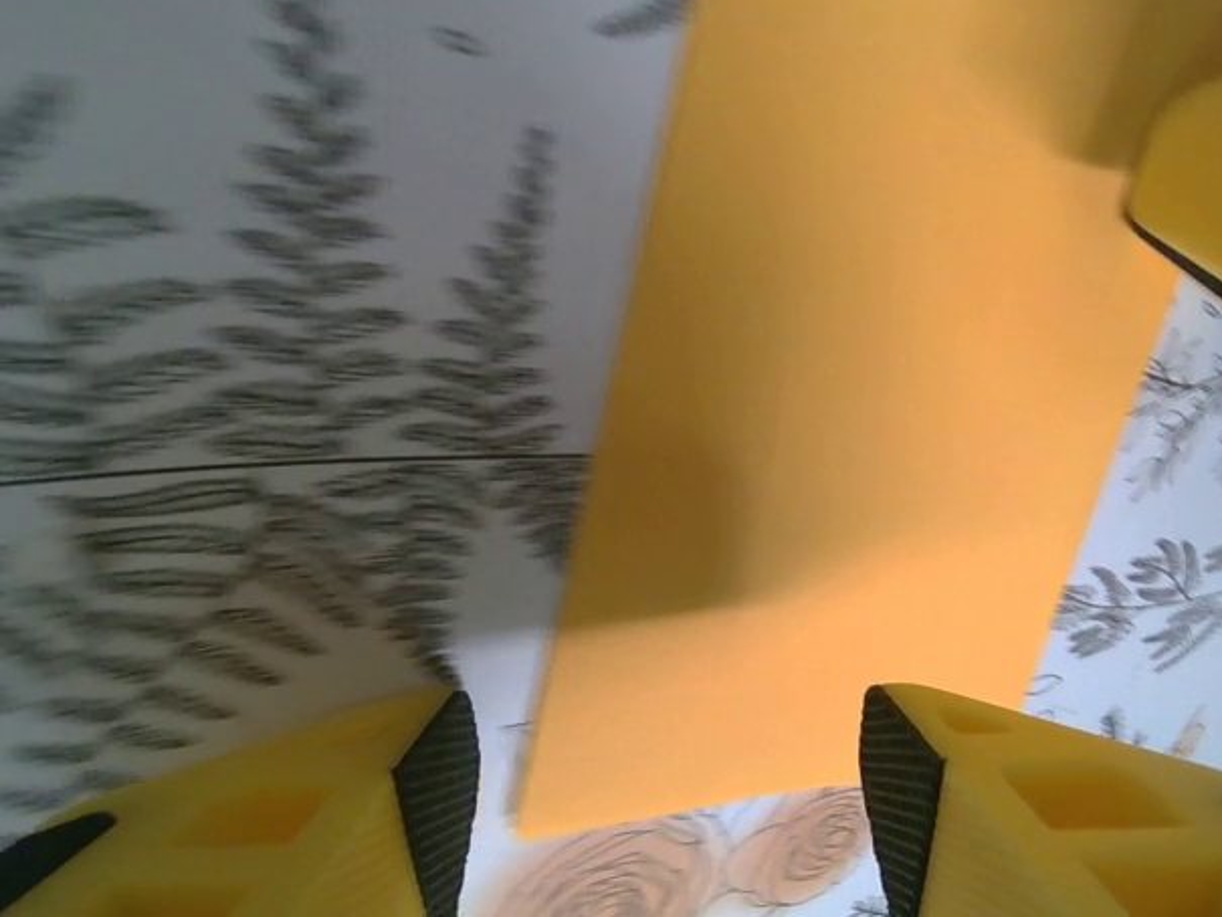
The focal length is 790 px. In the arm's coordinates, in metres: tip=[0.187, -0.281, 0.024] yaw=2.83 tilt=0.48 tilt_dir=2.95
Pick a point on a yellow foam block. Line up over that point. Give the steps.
Yellow foam block: at (899, 301)
Going straight down, the gripper lands at: (627, 667)
Gap right in the picture: about 0.039 m
Gap up in the picture: about 0.044 m
Picture right, in the arm's axes = (cos(yaw), sin(yaw)) = (cos(2.83), sin(2.83)) = (-0.952, 0.307)
Picture up, in the arm's axes = (-sin(yaw), cos(yaw)) = (-0.307, -0.952)
Move = gap right * picture right + gap up * picture up = 0.039 * (-0.952, 0.307) + 0.044 * (-0.307, -0.952) = (-0.051, -0.030) m
Target = tip + move = (0.187, -0.281) + (-0.051, -0.030) = (0.136, -0.311) m
Distance to move = sqrt((-0.051)^2 + (-0.030)^2) = 0.059 m
Lined up before moving (within 0.02 m)? 0.059 >= 0.02, so no
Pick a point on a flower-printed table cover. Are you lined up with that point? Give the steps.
Flower-printed table cover: at (326, 190)
Going straight down, the gripper lands at: (627, 667)
Gap right in the picture: about -0.027 m
Gap up in the picture: about 0.062 m
Picture right, in the arm's axes = (cos(yaw), sin(yaw)) = (cos(2.83), sin(2.83)) = (-0.952, 0.307)
Picture up, in the arm's axes = (-sin(yaw), cos(yaw)) = (-0.307, -0.952)
Move = gap right * picture right + gap up * picture up = -0.027 * (-0.952, 0.307) + 0.062 * (-0.307, -0.952) = (0.007, -0.067) m
Target = tip + move = (0.187, -0.281) + (0.007, -0.067) = (0.194, -0.348) m
Distance to move = sqrt(0.007^2 + (-0.067)^2) = 0.067 m
Lined up (within 0.02 m)? 0.067 >= 0.02, so no
